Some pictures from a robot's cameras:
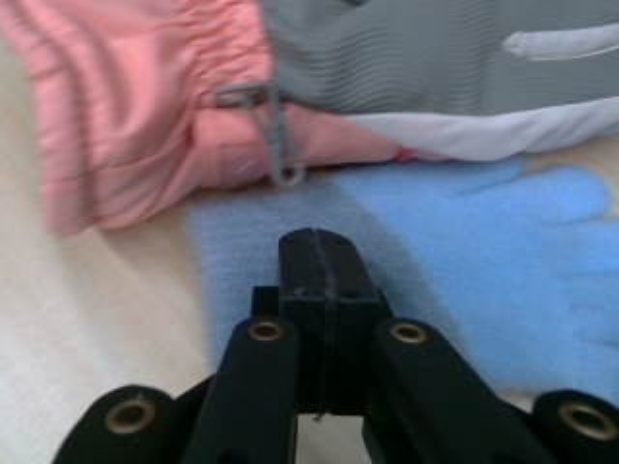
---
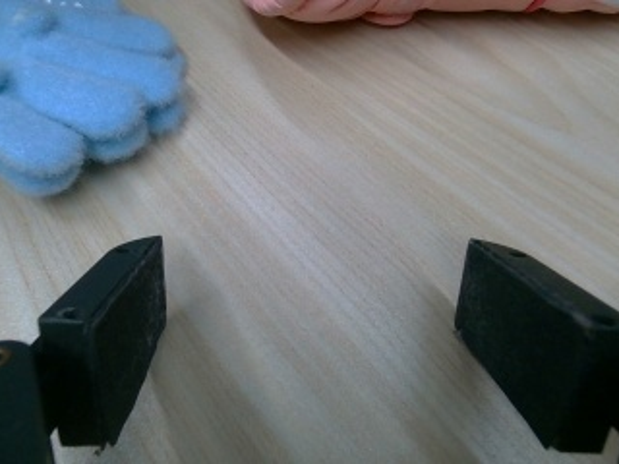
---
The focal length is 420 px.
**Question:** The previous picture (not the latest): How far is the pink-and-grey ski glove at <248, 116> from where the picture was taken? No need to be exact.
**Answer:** Looks like 4 inches.

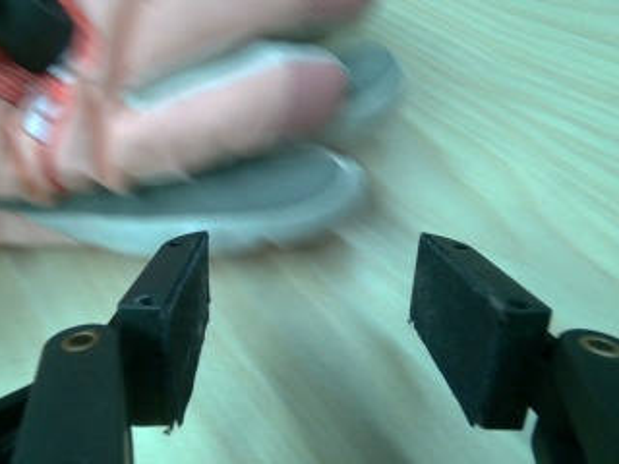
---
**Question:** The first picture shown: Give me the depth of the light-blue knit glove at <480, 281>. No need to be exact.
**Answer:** Approximately 4 inches.

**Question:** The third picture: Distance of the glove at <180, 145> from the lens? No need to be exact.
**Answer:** Around 4 inches.

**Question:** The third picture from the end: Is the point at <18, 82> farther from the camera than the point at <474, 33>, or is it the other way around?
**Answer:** It's the point at <18, 82>.

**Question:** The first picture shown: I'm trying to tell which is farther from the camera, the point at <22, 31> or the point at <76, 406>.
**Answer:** The point at <76, 406>.

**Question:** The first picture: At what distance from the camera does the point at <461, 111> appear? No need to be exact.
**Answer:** Its depth is about 5 inches.

